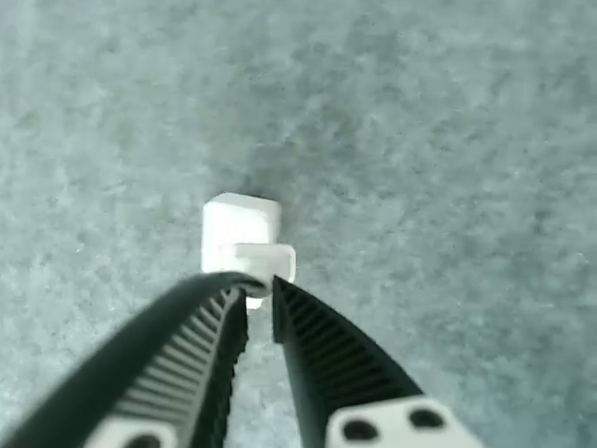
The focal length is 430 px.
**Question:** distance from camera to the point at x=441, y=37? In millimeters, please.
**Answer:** I'd estimate 169 millimeters.

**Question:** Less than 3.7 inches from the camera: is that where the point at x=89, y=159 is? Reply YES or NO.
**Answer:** NO.

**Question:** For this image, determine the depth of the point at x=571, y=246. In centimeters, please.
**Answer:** That's 17.4 centimeters.

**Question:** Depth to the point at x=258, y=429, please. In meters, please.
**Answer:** The point at x=258, y=429 sits about 0.227 meters away.

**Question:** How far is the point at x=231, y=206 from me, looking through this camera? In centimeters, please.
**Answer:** The depth is 18.8 centimeters.

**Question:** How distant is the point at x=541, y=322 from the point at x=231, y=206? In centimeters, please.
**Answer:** 14.0 centimeters

